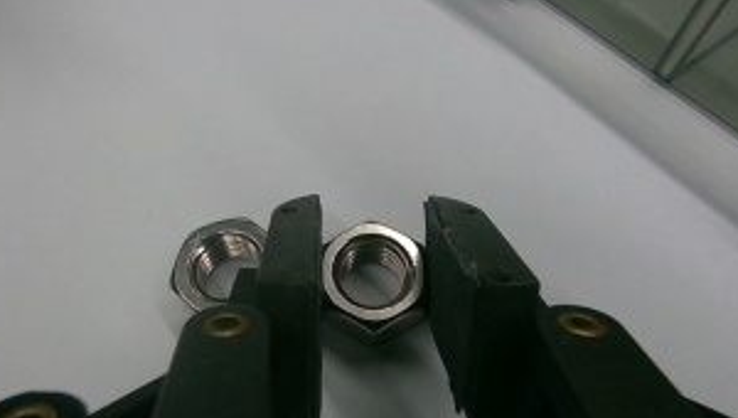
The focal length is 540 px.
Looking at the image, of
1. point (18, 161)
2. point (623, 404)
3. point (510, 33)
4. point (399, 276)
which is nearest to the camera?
point (623, 404)

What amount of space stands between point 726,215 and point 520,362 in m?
0.081

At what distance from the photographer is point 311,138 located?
0.133 meters

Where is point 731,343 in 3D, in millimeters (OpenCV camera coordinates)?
(70, 26, 109)

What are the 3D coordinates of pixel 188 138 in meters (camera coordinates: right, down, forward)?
(-0.046, -0.018, 0.133)

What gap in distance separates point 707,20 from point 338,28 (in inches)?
3.51

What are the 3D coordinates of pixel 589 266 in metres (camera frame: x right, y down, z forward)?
(0.046, 0.012, 0.117)

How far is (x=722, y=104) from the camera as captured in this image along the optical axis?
133 mm

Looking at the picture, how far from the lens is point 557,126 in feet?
0.444

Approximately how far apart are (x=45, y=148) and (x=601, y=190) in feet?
0.448

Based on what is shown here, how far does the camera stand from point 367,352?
10.5 centimetres

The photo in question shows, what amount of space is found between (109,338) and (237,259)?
0.034m

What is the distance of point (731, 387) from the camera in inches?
4.13

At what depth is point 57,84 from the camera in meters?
0.142

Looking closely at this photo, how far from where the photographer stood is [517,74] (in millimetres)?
144

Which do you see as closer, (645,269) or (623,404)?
(623,404)

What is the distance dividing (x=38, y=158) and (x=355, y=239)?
0.296 ft

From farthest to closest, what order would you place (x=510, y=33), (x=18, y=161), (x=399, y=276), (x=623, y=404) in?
(x=510, y=33)
(x=18, y=161)
(x=399, y=276)
(x=623, y=404)

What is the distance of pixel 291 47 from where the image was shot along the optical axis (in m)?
0.149

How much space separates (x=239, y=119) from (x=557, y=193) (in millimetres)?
79

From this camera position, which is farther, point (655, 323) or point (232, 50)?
point (232, 50)

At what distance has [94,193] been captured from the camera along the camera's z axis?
0.409 ft
